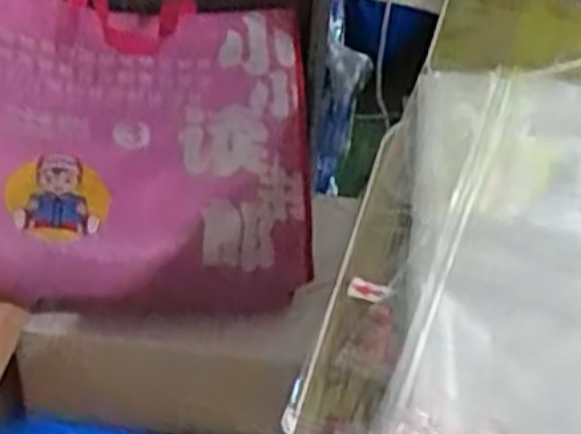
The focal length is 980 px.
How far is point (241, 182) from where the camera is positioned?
86.5cm

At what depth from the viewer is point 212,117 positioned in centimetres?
90.1

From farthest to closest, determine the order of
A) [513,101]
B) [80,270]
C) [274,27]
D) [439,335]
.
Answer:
[274,27], [80,270], [513,101], [439,335]

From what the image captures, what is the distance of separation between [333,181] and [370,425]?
76.4cm

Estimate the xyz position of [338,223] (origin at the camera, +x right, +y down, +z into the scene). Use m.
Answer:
(0.048, 0.007, 0.984)

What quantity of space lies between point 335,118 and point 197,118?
1.096 ft

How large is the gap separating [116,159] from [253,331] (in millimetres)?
192

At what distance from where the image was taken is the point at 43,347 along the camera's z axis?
869mm

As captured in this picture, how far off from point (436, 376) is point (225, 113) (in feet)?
1.405

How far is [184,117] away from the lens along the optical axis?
0.894m

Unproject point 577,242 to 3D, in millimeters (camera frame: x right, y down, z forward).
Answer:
(186, 16, 634)

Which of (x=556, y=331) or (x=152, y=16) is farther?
(x=152, y=16)

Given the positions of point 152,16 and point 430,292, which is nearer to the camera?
point 430,292

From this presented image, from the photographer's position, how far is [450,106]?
725 mm

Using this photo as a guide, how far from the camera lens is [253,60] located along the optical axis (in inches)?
36.50

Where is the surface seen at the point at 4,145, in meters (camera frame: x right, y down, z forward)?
(-0.243, -0.061, 0.837)

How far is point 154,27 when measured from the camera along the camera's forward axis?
3.026 ft

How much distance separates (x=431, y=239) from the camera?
2.123 ft

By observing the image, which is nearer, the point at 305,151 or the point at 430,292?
the point at 430,292

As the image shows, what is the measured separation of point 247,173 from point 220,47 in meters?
0.134

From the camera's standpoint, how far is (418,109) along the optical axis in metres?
0.728

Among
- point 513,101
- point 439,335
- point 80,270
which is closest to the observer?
point 439,335

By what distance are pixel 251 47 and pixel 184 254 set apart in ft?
0.710
